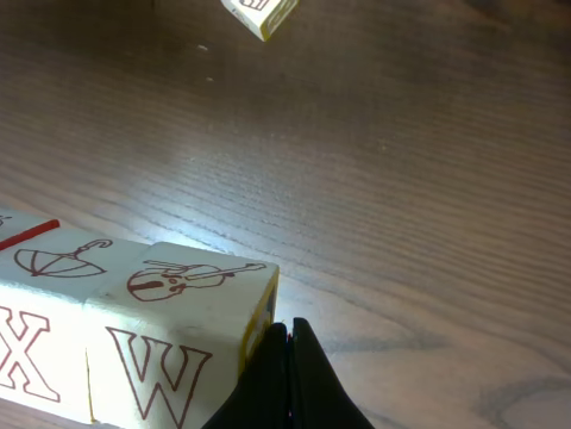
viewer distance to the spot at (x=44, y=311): 0.080 m
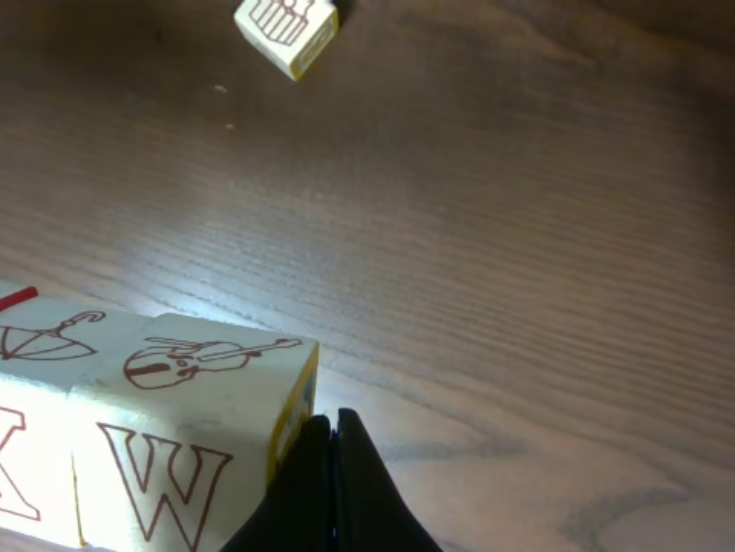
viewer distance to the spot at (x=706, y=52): 0.233 m
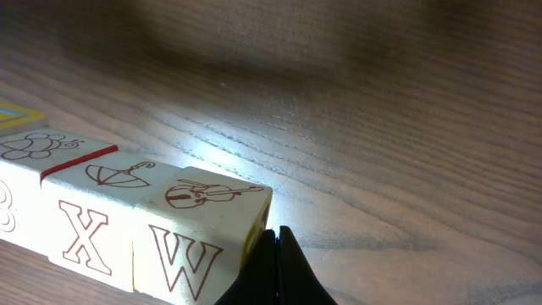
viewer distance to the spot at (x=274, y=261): 0.072 m
